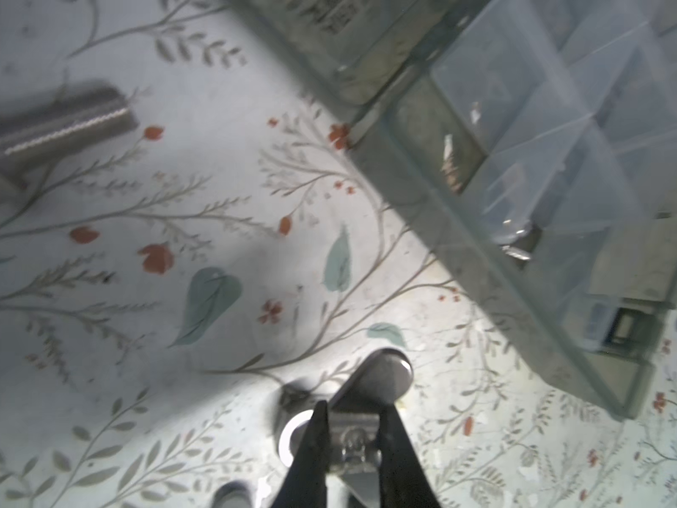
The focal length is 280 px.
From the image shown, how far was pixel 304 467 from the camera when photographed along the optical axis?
0.065 meters

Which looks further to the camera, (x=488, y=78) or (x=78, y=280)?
(x=488, y=78)

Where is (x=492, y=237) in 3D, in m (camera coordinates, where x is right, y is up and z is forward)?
(0.062, 0.006, 0.111)

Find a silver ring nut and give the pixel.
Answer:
[292, 433]

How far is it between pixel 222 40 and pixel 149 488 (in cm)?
17.5

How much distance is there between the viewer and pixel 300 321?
13.6cm

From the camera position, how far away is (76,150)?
0.104 metres

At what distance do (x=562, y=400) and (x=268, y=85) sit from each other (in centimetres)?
26.4

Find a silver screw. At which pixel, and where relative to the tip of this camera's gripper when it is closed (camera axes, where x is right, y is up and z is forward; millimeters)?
(57, 123), offset (-95, 90, 3)

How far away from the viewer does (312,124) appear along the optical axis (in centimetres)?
14.0

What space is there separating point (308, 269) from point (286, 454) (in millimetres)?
74

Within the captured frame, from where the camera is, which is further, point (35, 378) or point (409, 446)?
point (35, 378)

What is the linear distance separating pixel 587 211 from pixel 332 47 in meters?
0.157

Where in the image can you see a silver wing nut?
(386, 374)

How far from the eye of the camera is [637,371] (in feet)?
0.490

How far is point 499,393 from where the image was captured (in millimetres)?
175

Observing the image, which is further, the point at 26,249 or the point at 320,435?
the point at 26,249

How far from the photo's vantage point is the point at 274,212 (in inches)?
5.25

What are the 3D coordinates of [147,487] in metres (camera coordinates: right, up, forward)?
(-0.074, -0.085, 0.115)

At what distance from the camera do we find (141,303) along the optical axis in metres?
0.116
